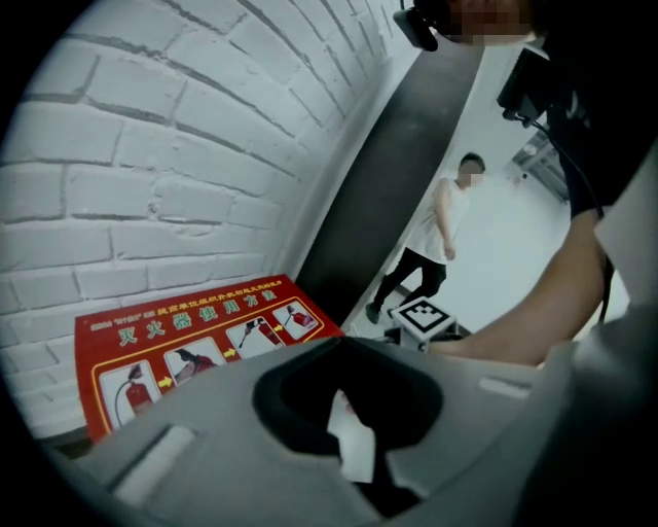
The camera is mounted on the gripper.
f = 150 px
From where the camera sits, does pixel (326,232) lie nearer than pixel (301,162)? Return a boolean. False
From where the camera sits, does pixel (295,154) lie nearer than pixel (417,142)? Return a boolean. True
From where the camera sits, does pixel (316,147) lie nearer than pixel (351,276)? Return a boolean. True
From this vantage point, how far off is pixel (232,265)? Round it. Tell me briefly. 0.28 meters from the camera.
Report the point-to-point distance between pixel (326,232) and pixel (295,154). Round it. Tell me briefly. Best guess: 0.21 meters.
